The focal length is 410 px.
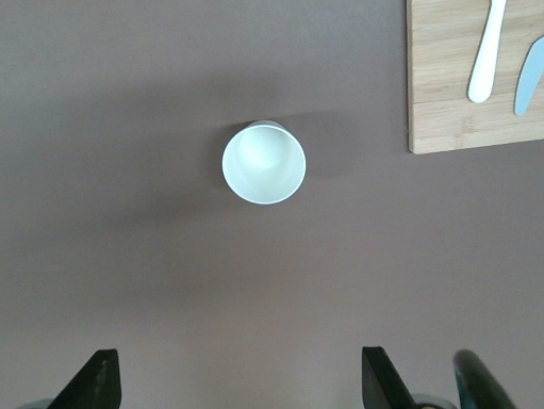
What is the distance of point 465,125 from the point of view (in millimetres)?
433

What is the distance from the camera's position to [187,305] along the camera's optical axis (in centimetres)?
52.7

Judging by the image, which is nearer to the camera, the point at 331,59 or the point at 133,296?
the point at 331,59

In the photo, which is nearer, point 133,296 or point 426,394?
point 133,296

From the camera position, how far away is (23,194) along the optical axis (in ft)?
1.55

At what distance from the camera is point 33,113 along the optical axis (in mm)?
439

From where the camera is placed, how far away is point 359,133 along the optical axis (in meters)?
0.45

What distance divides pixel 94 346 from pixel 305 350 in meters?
0.28

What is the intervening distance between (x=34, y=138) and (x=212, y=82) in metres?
0.21

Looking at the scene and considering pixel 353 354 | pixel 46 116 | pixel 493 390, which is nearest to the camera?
pixel 493 390

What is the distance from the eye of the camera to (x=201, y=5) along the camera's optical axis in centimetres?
40.4

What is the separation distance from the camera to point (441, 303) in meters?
0.53

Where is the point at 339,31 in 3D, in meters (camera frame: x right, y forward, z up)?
(0.067, 0.414, 0.174)

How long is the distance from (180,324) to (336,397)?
248mm

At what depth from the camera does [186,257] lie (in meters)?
0.50

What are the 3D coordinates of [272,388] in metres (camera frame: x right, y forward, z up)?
(0.000, 0.578, -0.259)

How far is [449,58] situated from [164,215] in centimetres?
35.0

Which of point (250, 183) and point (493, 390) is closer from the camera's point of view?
point (493, 390)

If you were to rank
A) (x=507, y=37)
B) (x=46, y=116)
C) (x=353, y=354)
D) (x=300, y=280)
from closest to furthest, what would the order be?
(x=507, y=37)
(x=46, y=116)
(x=300, y=280)
(x=353, y=354)

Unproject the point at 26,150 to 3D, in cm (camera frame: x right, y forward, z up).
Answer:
(-27.4, 45.3, 6.0)

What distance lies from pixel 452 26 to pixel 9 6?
43.7 centimetres

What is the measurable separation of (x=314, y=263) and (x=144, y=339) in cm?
25.0

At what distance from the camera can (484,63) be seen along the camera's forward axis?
1.337ft
